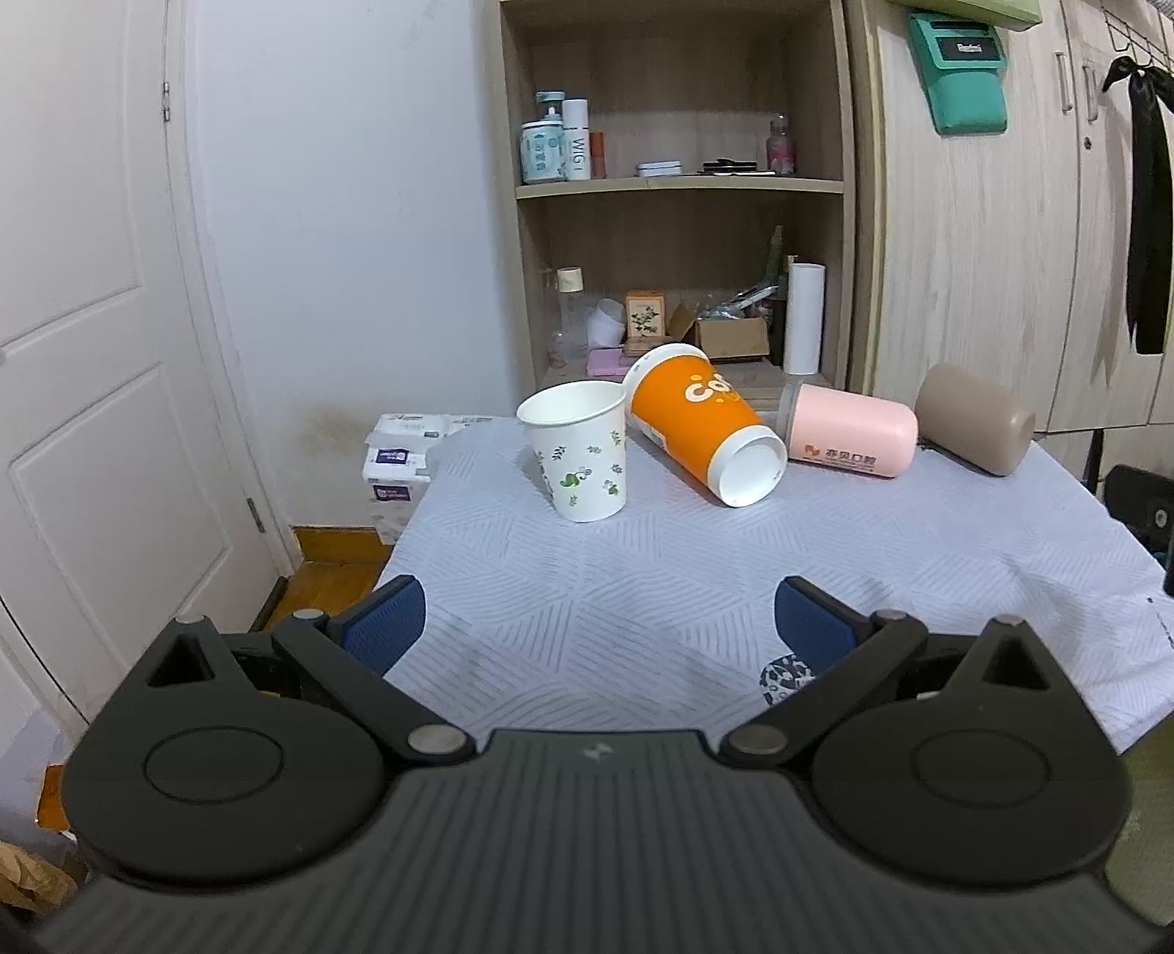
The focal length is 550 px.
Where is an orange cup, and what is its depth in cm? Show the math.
Location: (701, 422)
Edge pixels: (674, 461), (735, 390)
Span in the image = √((735 - 674)² + (461 - 390)²) = 94 px
Physical span ≈ 7.0 cm
Depth = focal length · physical span / span in the image = 550 · 7.0 / 94 = 41.0 cm
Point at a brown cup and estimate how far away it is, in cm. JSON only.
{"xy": [971, 425], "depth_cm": 38.9}
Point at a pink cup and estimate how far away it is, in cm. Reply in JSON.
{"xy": [851, 433], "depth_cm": 39.0}
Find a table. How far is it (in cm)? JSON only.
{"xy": [662, 588], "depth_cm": 31.5}
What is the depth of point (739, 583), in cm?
31.5
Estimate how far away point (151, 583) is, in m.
0.860
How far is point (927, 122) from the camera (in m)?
0.527
